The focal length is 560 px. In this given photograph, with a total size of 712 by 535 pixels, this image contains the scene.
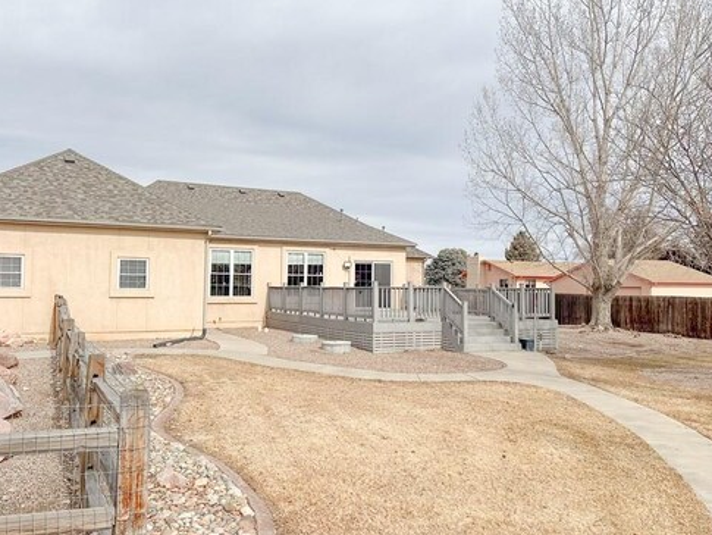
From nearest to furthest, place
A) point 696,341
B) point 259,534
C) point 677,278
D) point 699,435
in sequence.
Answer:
point 259,534 < point 699,435 < point 696,341 < point 677,278

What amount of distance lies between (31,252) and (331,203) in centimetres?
1488

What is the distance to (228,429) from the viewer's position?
6.94 metres

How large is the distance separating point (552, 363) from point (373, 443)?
819cm

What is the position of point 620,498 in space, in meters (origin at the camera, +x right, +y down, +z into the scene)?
(2.42, 2.11, 5.11)

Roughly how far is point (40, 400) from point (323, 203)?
17.7 m

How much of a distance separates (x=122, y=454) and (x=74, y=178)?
16.2m

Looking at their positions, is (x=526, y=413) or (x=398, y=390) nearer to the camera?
(x=526, y=413)

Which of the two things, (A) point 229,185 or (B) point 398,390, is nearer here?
(B) point 398,390

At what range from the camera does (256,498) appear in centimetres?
488

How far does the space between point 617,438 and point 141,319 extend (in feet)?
41.4

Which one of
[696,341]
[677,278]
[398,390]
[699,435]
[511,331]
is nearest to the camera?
[699,435]

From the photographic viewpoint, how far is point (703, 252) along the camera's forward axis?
12635 millimetres

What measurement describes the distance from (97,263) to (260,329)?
6010mm

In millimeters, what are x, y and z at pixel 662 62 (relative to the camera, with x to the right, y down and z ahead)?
(11741, -7833, 21053)

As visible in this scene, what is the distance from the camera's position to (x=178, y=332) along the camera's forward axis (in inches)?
634

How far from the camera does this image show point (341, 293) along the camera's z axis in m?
16.1

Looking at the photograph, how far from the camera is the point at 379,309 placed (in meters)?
14.6

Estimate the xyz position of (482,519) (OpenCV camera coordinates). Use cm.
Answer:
(104, 207, 462)

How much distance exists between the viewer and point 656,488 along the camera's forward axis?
538 cm

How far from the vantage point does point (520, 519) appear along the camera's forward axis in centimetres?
465

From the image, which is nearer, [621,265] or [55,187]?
[55,187]

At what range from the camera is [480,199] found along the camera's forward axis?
2592cm
